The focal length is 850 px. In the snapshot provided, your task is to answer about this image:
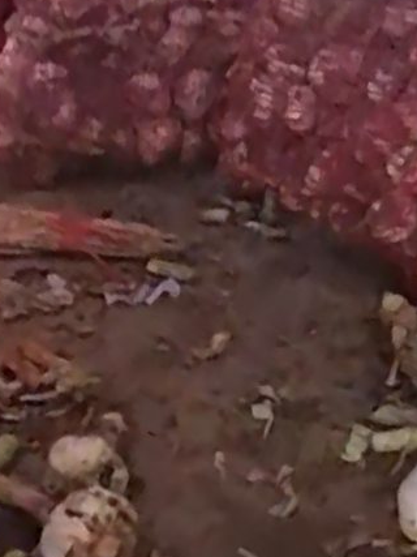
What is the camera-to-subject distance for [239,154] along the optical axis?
833 mm

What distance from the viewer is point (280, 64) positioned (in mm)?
735

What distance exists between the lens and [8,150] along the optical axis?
93.1 centimetres

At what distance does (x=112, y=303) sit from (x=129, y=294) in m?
0.016

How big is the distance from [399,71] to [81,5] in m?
0.461

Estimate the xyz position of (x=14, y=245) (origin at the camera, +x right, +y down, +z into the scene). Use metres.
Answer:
(-0.177, -0.029, 0.806)

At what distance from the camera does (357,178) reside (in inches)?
27.42

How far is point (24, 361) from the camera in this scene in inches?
26.97

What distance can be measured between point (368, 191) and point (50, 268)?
11.76 inches

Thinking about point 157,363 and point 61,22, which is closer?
point 157,363

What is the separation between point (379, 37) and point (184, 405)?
327 millimetres

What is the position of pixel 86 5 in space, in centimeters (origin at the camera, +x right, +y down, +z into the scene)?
(-13.5, -30.4, 98.2)

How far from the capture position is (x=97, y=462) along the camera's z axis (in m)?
0.521

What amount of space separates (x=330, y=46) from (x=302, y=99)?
5.5 cm

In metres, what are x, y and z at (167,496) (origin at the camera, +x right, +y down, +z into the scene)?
(-0.027, 0.144, 0.560)

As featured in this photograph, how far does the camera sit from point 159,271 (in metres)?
0.779

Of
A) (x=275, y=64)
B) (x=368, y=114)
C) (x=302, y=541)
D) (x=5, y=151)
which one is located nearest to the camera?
(x=302, y=541)

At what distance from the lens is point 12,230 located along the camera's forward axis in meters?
0.807

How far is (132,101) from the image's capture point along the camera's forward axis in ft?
2.930

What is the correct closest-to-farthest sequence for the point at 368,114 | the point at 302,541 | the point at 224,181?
the point at 302,541 < the point at 368,114 < the point at 224,181

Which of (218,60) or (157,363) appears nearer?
(157,363)

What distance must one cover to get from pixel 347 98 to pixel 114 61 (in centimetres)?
32.0

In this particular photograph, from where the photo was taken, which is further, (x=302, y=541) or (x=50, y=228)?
(x=50, y=228)
